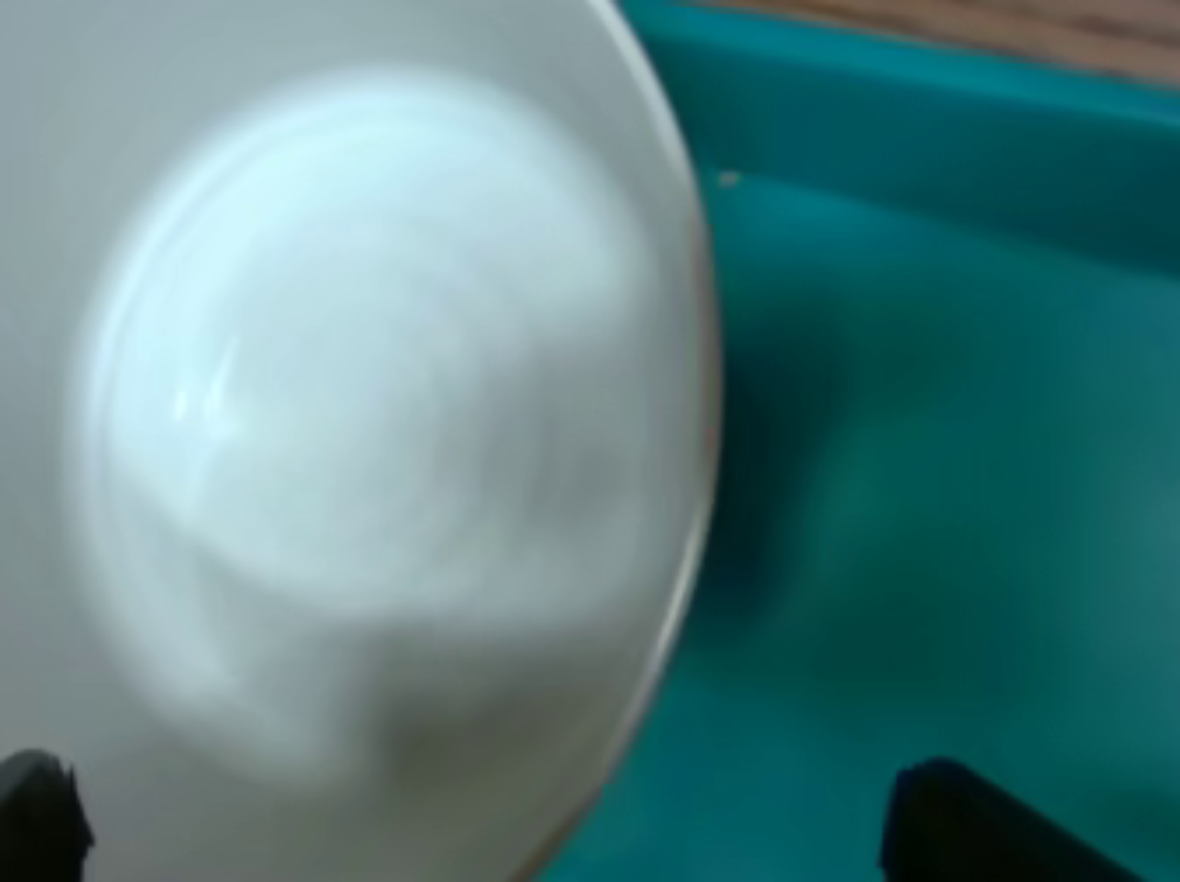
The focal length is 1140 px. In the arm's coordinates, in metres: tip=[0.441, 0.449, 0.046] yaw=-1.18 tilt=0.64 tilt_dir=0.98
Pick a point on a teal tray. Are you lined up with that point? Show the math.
Teal tray: pixel (1164, 533)
Spot straight below the gripper: (498, 805)
Offset right in the picture ≈ 0.057 m
Offset up in the picture ≈ 0.024 m
Picture right, in the arm's axes = (cos(yaw), sin(yaw)) = (cos(-1.18), sin(-1.18)) = (0.381, -0.925)
Picture up, in the arm's axes = (-sin(yaw), cos(yaw)) = (0.925, 0.381)
Move = offset right × picture right + offset up × picture up = 0.057 × (0.381, -0.925) + 0.024 × (0.925, 0.381) = (0.044, -0.044) m
New position = tip + move = (0.441, 0.449) + (0.044, -0.044) = (0.485, 0.405) m
Length of the move = √(0.044² + (-0.044)²) = 0.062 m
Lined up (within 0.02 m)? 0.062 ≥ 0.02, so no
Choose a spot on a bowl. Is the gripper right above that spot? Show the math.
Bowl: pixel (229, 393)
Spot straight below the gripper: (498, 805)
Offset right in the picture ≈ -0.056 m
Offset up in the picture ≈ 0.042 m
Picture right, in the arm's axes = (cos(yaw), sin(yaw)) = (cos(-1.18), sin(-1.18)) = (0.381, -0.925)
Picture up, in the arm's axes = (-sin(yaw), cos(yaw)) = (0.925, 0.381)
Move = offset right × picture right + offset up × picture up = -0.056 × (0.381, -0.925) + 0.042 × (0.925, 0.381) = (0.018, 0.068) m
New position = tip + move = (0.441, 0.449) + (0.018, 0.068) = (0.459, 0.517) m
Length of the move = √(0.018² + 0.068²) = 0.070 m
Lined up (within 0.02 m)? 0.070 ≥ 0.02, so no
